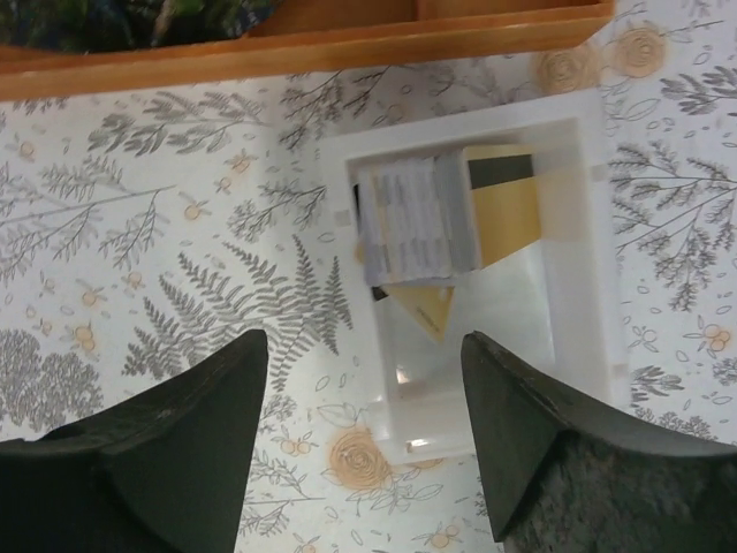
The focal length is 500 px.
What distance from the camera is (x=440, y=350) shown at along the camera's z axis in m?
0.305

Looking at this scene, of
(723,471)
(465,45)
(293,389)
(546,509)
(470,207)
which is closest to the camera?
(723,471)

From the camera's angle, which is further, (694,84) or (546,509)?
(694,84)

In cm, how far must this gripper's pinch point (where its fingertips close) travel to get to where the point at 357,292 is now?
7.7

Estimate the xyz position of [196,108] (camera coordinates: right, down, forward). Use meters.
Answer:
(-0.100, -0.098, 0.290)

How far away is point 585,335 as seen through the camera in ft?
0.812

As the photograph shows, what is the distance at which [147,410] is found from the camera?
8.6cm

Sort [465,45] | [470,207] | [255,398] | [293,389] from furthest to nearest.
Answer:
[293,389] → [465,45] → [470,207] → [255,398]

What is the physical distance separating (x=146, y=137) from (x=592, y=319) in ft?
0.868

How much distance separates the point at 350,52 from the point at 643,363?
248 millimetres

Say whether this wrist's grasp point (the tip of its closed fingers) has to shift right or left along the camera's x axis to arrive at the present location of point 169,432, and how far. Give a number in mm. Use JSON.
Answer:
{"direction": "left", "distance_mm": 30}

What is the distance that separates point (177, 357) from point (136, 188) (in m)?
0.108

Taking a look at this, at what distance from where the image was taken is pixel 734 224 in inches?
11.29

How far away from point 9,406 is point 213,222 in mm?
189

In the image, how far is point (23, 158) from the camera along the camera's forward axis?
29.9 centimetres

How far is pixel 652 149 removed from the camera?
0.282 m

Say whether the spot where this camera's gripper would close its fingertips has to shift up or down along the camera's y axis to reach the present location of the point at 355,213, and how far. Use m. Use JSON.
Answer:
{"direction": "up", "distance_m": 0.047}

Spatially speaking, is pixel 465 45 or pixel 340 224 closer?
pixel 340 224

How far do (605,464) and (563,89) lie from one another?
10.47 inches

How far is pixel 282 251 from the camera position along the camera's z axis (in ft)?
0.987

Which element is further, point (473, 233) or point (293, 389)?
point (293, 389)

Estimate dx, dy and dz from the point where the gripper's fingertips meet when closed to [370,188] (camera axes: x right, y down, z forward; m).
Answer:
(0.002, -0.058, 0.069)

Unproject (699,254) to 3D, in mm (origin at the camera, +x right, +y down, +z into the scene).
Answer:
(194, -13, 291)

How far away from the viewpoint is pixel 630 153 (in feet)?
0.929

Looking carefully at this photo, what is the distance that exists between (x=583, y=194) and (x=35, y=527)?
217 millimetres

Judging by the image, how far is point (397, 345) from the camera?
30.5 cm

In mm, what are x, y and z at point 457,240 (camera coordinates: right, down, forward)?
(40, -16, 222)
